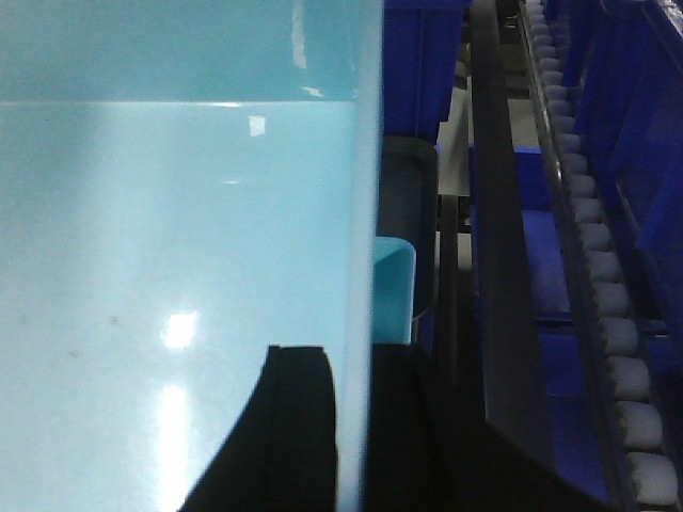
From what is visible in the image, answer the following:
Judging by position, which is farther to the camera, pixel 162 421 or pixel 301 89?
pixel 301 89

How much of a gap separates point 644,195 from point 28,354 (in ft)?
1.524

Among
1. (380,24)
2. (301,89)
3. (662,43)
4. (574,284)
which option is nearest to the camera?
(380,24)

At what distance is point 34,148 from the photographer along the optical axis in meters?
0.224

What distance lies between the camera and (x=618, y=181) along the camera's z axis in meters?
0.500

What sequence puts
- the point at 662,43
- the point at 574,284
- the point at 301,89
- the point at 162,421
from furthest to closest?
the point at 574,284 > the point at 662,43 > the point at 301,89 > the point at 162,421

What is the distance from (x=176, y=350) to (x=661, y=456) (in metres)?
0.331

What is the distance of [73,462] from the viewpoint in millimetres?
190

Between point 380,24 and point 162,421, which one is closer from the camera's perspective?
point 380,24

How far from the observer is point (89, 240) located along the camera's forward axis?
0.213m

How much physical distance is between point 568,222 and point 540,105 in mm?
198

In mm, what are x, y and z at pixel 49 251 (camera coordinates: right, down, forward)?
(-116, 5, 212)

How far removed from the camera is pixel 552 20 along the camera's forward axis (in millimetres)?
756

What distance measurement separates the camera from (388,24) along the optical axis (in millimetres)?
462

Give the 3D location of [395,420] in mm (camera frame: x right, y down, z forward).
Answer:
(9, 30, 87)

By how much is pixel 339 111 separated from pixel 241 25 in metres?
0.055

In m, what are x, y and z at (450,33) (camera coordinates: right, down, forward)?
(0.096, -0.179, 0.463)

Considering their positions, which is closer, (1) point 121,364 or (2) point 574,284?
(1) point 121,364

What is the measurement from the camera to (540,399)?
0.347 m

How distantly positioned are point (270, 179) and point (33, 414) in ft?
0.413

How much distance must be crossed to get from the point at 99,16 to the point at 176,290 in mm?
113

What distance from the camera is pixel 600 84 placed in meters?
0.530

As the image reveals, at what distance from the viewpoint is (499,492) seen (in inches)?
2.55
